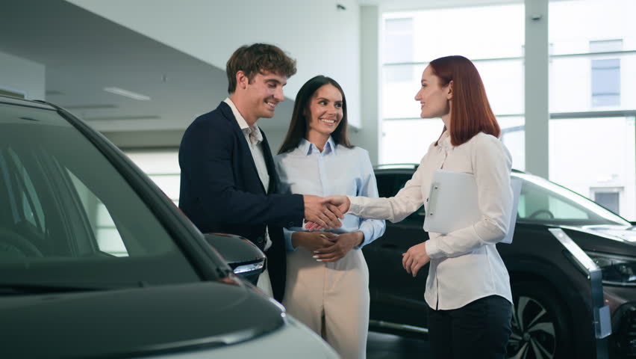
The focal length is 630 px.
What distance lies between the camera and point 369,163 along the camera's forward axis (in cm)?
244

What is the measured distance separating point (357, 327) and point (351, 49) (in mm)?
10625

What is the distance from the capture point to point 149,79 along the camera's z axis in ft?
24.4

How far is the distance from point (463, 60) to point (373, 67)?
1135cm

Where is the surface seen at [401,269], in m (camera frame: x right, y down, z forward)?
(0.54, 0.58, 4.05)

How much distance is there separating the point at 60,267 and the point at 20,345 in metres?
0.24

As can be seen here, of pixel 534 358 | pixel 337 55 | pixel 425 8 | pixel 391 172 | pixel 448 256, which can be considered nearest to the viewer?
pixel 448 256

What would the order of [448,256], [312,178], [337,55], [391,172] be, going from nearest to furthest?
[448,256], [312,178], [391,172], [337,55]

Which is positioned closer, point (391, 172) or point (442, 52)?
point (391, 172)

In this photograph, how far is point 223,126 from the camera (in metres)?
1.87

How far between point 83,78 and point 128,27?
288 centimetres

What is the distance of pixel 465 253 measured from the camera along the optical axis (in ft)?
5.74

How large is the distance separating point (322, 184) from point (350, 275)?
0.35m

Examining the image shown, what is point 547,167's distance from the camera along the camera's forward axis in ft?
37.6

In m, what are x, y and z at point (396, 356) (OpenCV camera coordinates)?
(0.54, 1.22, 4.33)

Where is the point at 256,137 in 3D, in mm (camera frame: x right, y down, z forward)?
(-199, -134, 2029)

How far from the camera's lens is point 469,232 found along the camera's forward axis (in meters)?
1.72

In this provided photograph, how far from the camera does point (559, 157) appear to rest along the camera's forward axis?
1171cm

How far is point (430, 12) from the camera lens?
13055 mm

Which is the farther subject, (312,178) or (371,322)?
(371,322)

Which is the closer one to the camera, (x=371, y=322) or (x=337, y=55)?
(x=371, y=322)

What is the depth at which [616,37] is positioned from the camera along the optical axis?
38.5 ft

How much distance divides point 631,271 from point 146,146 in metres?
11.5
